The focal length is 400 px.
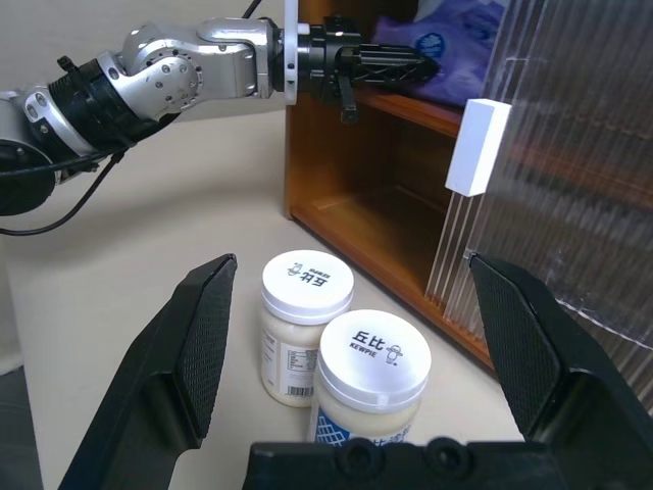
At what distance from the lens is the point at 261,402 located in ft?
0.877

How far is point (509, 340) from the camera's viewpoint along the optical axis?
8.5 cm

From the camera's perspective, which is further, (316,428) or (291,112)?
(291,112)

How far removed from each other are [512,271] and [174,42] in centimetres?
27.3

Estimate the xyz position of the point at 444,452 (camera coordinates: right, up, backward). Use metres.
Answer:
(0.019, -0.032, -0.061)

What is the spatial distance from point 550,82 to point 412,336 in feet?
0.504

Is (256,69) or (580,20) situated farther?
(256,69)

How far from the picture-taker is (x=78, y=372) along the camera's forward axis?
0.906 feet

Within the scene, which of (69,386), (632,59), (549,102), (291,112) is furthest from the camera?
(291,112)

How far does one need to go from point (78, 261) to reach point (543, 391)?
396mm

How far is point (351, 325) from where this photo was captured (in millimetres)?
211

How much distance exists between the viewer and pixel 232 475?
0.752 feet

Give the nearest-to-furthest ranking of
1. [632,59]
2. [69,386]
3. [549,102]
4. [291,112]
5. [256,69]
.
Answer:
[632,59], [549,102], [69,386], [256,69], [291,112]

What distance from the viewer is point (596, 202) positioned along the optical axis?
0.700 feet

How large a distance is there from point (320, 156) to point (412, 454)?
0.385 meters

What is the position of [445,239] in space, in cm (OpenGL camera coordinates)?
(9.1, 0.3, -29.5)

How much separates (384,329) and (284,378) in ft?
0.263

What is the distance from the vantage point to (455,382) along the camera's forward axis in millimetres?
292

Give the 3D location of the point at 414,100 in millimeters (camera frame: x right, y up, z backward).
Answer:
(74, 112, -316)

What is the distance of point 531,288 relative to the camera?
0.275 ft

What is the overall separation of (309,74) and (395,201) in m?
0.208

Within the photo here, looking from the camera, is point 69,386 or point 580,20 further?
point 69,386

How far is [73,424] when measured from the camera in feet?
0.807
